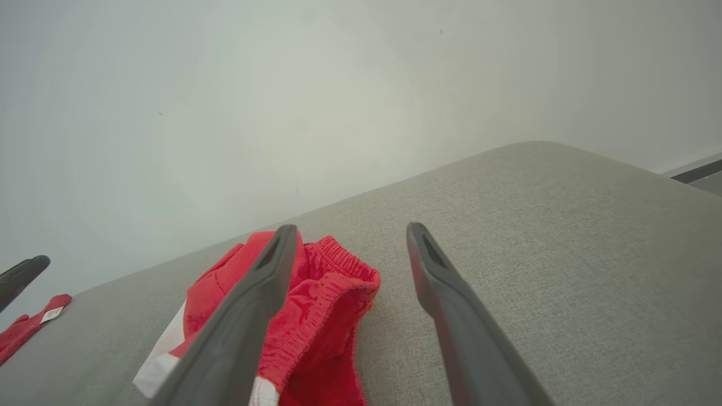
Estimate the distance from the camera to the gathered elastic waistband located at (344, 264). 21.2 cm
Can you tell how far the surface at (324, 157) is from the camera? 61.1 cm
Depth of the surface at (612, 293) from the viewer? 19.2 cm
